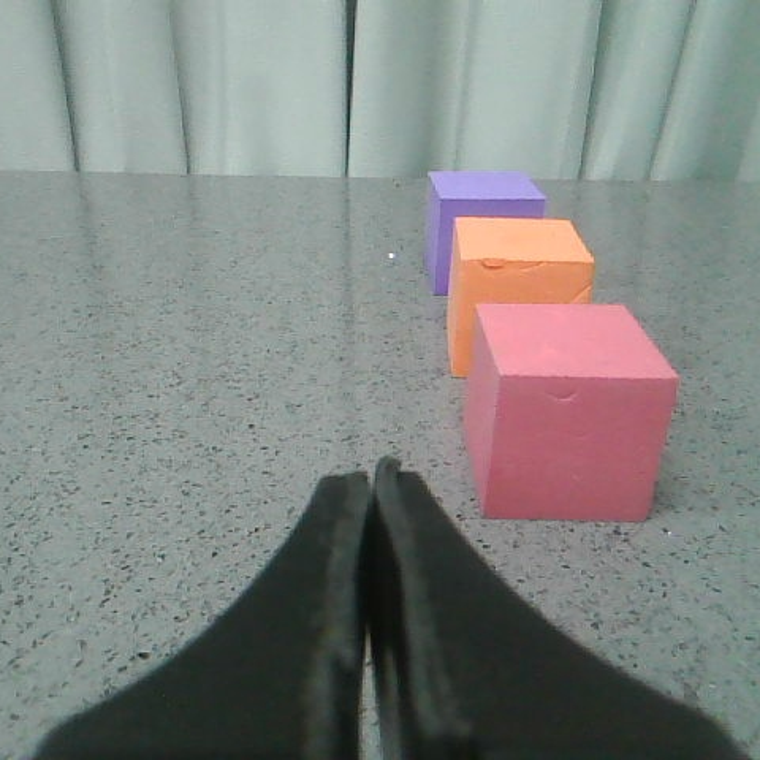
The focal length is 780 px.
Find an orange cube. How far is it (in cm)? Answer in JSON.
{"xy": [505, 260], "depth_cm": 34.8}
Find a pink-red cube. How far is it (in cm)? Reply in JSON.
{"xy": [569, 387], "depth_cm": 25.8}
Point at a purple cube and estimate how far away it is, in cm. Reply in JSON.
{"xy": [459, 193], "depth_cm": 44.7}
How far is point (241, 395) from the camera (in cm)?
35.6
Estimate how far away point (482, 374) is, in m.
0.29
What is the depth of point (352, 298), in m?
0.46
